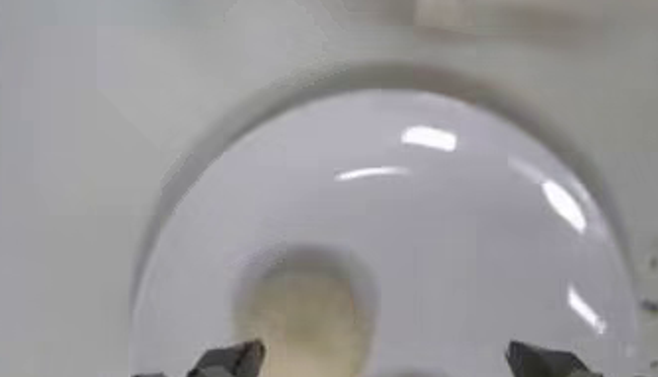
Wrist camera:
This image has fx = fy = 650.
the surface at column 119, row 154 depth from viewpoint ... 41 centimeters.
the surface at column 163, row 131 to the surface at column 575, row 330 straight line ... 29 centimeters.
3D distance between the surface at column 119, row 154 and the surface at column 631, row 324 ... 34 centimeters.
range to the surface at column 532, row 267 ... 41 centimeters.
the surface at column 532, row 267 to the surface at column 491, row 119 dist ... 10 centimeters.
sensor-to-surface at column 267, row 196 distance ... 40 centimeters.
the surface at column 491, row 119 camera distance ... 40 centimeters.
the surface at column 631, row 324 distance to camera ... 41 centimeters.
